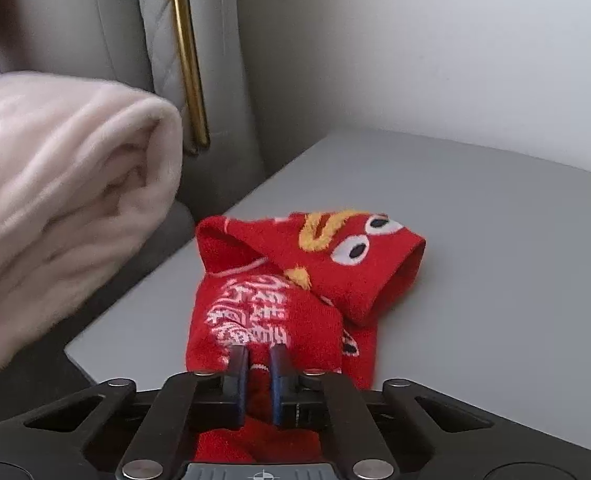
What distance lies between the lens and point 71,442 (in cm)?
5.5

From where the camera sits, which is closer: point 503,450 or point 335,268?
point 503,450

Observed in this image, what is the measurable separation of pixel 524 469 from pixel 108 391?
8.7 centimetres

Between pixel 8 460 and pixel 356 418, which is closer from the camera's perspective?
pixel 8 460

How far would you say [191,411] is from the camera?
7.6 centimetres

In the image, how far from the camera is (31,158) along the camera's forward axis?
0.222 m

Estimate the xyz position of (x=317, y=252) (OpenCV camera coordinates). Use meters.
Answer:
(0.011, 0.006, 0.207)

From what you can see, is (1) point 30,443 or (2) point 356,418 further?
(2) point 356,418

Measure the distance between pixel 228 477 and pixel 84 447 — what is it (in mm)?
26

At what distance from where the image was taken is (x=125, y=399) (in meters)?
0.076

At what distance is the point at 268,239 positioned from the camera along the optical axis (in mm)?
211

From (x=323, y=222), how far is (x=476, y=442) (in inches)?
6.66

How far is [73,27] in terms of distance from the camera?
11.58 inches

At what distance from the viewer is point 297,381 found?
3.92 inches

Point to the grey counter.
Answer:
(512, 274)

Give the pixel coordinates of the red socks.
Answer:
(302, 284)

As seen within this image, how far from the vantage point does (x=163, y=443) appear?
60 millimetres

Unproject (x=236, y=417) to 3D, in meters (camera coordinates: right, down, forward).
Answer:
(-0.013, 0.042, 0.087)
